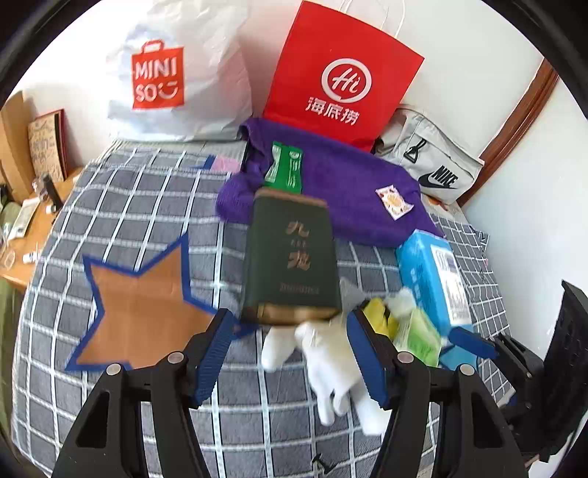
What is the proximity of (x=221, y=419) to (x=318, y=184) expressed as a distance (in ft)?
1.081

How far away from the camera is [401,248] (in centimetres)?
30.3

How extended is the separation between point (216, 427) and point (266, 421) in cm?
4.5

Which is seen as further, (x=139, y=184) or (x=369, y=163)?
(x=369, y=163)

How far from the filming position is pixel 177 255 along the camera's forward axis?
0.214 meters

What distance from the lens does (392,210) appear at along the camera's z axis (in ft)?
1.216

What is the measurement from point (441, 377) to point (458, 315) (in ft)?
0.741

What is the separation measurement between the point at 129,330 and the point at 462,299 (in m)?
0.390

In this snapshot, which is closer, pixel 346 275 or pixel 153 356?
pixel 153 356

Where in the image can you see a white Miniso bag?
(176, 74)

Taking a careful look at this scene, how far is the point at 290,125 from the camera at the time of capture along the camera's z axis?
358 millimetres

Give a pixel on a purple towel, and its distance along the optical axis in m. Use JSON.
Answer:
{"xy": [349, 184], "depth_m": 0.369}

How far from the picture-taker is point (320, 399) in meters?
0.159

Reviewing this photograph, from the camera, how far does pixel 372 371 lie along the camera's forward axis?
0.250 ft

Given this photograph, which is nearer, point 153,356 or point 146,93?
point 153,356

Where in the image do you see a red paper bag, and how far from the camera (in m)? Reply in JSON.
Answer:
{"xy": [342, 74], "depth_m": 0.270}

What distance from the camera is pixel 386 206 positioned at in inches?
14.65

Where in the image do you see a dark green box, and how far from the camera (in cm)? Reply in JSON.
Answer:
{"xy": [294, 257], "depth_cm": 18.4}

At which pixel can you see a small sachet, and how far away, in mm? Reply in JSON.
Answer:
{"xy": [393, 200], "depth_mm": 379}

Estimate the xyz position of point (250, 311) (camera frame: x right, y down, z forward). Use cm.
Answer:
(-3.1, 4.3, 17.0)

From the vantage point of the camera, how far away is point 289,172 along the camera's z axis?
32.2cm

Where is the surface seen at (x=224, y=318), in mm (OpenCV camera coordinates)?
(-32, 30, 103)

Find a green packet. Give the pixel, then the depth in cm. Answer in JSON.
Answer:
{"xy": [285, 169], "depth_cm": 32.3}
